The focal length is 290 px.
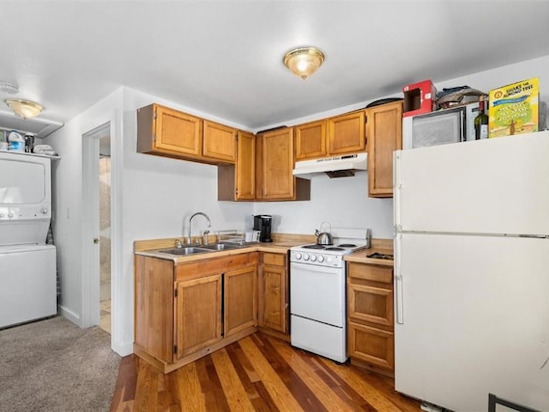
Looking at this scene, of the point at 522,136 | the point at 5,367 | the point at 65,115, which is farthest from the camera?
the point at 65,115

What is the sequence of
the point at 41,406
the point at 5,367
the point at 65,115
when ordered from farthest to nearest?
the point at 65,115 → the point at 5,367 → the point at 41,406

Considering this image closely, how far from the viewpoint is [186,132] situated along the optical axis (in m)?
2.72

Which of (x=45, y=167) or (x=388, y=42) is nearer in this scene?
(x=388, y=42)

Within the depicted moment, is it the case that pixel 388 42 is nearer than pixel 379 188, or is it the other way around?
pixel 388 42

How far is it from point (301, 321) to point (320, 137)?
6.09 ft

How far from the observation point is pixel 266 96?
2.89 metres

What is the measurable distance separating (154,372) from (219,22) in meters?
2.58

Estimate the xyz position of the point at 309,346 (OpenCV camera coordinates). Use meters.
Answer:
(0.32, 1.29, 2.66)

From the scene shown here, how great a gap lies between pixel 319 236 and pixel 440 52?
75.4 inches

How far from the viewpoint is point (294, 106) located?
10.5 feet

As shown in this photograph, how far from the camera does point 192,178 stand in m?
3.25

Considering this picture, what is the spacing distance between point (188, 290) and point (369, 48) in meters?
2.30

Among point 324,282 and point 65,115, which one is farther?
point 65,115

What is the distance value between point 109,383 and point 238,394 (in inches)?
39.4

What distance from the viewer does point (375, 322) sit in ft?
7.62

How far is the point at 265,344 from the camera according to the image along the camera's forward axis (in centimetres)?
285

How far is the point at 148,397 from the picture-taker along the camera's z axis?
6.63 feet

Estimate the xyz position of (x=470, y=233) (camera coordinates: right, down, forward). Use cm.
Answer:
(118, 17, 176)

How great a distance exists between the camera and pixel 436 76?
2.49 meters

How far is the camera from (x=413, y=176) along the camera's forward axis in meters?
1.97

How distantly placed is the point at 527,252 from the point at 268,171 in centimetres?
248

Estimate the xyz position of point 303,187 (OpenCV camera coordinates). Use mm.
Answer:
(337, -214, 3409)
